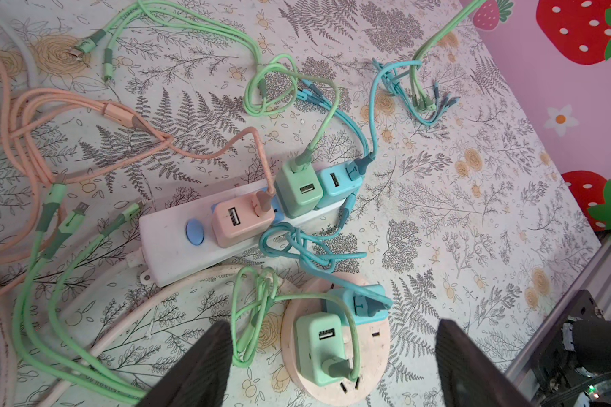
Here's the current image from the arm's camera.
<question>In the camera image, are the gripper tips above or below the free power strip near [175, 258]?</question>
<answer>The gripper tips appear below the free power strip near [175, 258] in the camera image.</answer>
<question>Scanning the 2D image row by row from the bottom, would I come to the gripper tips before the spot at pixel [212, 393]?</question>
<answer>No.</answer>
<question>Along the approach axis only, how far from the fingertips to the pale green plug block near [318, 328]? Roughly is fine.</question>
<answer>Looks like 3in.</answer>
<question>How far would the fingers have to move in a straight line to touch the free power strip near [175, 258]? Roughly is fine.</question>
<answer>About 7in straight-line.</answer>
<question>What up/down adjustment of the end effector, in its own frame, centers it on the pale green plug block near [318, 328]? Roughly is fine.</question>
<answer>Move the gripper 4in down.</answer>
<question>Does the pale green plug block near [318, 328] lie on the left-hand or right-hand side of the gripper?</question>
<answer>Left, judging by the image.</answer>
